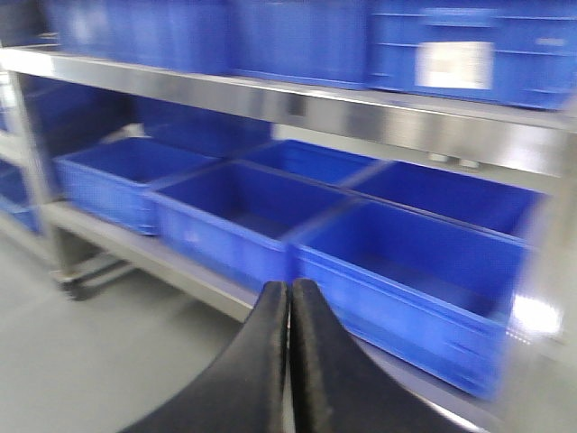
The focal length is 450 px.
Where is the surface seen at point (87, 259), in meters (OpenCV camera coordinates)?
(-0.760, 0.210, 1.695)

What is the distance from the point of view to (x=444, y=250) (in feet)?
3.584

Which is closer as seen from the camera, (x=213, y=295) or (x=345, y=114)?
(x=345, y=114)

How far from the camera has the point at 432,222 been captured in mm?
1091

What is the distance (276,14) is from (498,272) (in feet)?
2.441

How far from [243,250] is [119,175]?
2.640 ft

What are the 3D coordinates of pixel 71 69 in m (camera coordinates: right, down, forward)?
(-0.549, -0.341, 1.138)

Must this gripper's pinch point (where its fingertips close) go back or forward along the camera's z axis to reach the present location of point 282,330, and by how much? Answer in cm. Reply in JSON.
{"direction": "back", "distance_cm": 2.9}

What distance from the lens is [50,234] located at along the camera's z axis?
1549 mm

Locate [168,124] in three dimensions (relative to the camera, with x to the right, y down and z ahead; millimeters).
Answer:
(-425, -281, 1579)

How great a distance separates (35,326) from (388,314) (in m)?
1.285

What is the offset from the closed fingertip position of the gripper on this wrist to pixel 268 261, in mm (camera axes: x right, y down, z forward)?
(-46, 99, 874)

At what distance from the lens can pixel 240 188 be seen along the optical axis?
4.733ft

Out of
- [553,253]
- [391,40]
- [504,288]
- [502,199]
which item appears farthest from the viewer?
[502,199]

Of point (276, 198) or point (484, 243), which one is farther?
point (276, 198)

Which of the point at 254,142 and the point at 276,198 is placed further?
the point at 254,142

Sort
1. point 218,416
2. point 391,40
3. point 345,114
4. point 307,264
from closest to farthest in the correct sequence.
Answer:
point 218,416, point 345,114, point 391,40, point 307,264

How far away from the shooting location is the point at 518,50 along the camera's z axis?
671 millimetres

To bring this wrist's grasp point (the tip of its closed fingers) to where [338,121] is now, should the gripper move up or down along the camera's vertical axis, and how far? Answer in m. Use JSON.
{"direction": "up", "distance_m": 0.159}

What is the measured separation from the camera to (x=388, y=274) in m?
1.146

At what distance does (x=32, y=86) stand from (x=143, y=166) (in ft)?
1.477

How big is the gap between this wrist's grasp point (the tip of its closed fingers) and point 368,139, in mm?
582

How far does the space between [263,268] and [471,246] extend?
0.486 meters

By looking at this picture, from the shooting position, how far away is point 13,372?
53.45 inches

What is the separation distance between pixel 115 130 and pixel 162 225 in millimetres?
653

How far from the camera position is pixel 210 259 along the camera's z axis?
3.716ft

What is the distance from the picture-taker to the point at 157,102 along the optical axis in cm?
155.9
